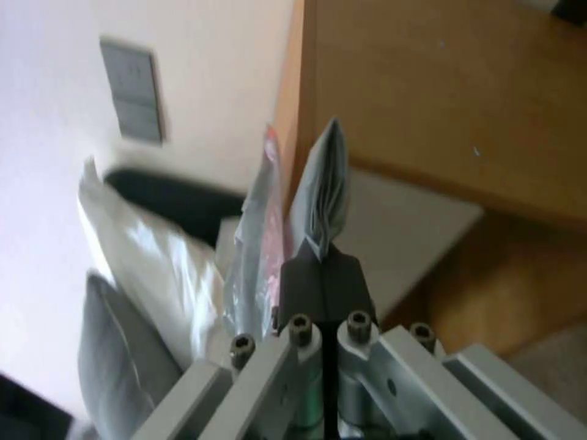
Input: Between the spot at pixel (135,146) and the spot at pixel (155,322), how far is it? (Unit: m)
Output: 0.311
Input: quick check: the spot at pixel (492,156) or the spot at pixel (34,227) closer to cam?
Output: spot at pixel (492,156)
Input: Tell me how far into the scene the spot at pixel (483,112) sits, measured from the camera. (Unit: m)
Output: 0.289
Input: In terms of distance to the camera, which is greater: the spot at pixel (135,146) or the spot at pixel (507,183)?
Output: spot at pixel (135,146)
